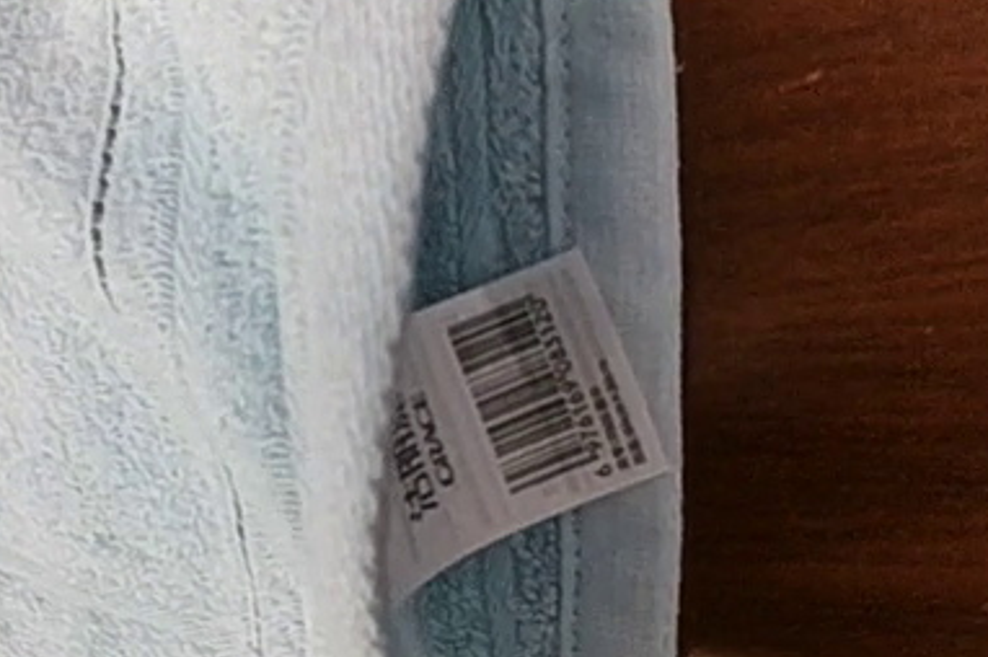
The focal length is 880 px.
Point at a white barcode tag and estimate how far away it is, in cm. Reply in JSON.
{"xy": [523, 425], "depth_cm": 10.4}
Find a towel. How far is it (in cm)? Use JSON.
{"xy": [1, 337], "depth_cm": 15.9}
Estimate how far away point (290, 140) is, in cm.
10.1
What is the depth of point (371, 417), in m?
0.096
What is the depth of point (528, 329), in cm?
10.5
